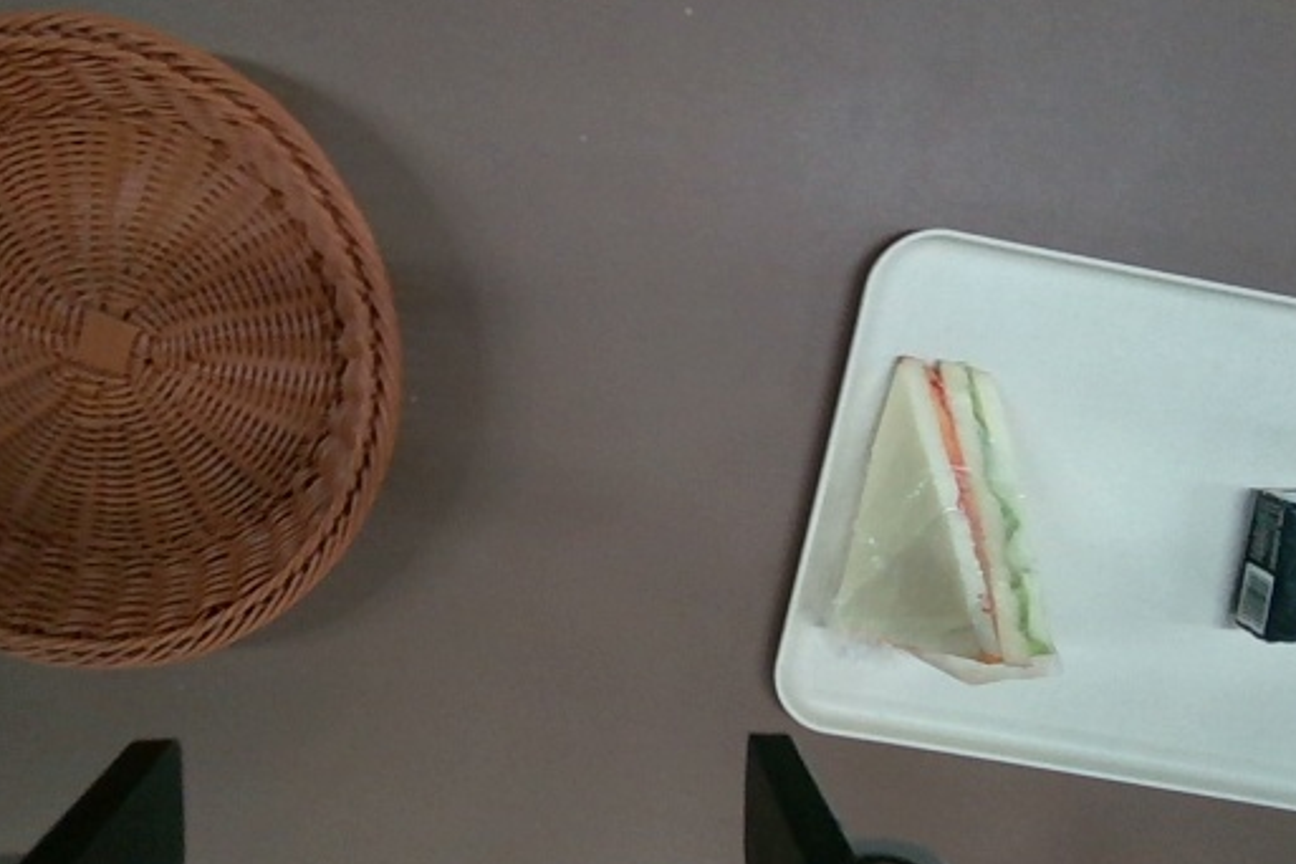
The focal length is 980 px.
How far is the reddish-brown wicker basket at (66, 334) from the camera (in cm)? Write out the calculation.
Actual size ~ 28.8 cm
Edge pixels: (94, 18), (94, 663)
Apparent size = 663 - 18 = 645 px
Distance = focal length * actual size / apparent size = 980 * 28.8 / 645 = 43.8 cm
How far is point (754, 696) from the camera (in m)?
0.520
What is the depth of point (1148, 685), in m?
0.518
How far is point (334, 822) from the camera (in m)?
0.533
